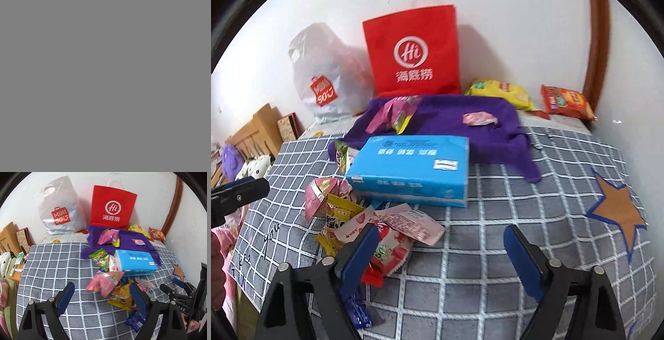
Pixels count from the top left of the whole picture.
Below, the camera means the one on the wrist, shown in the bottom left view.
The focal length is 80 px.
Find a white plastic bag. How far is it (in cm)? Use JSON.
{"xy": [58, 208], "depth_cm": 26.6}
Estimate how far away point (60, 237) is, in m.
0.366
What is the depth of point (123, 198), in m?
0.303
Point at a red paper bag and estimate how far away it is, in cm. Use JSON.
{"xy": [112, 207], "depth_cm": 34.4}
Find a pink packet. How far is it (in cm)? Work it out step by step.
Pixel: (103, 283)
Edge pixels: (95, 274), (114, 287)
Size in pixels = sqrt((114 - 95)^2 + (287 - 274)^2) = 23 px
Actual size: about 5.9 cm
Distance = focal length * actual size / size in pixels = 80 * 5.9 / 23 = 20.5 cm
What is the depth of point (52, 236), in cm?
36.7
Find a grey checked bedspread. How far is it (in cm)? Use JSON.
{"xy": [51, 265], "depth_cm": 25.2}
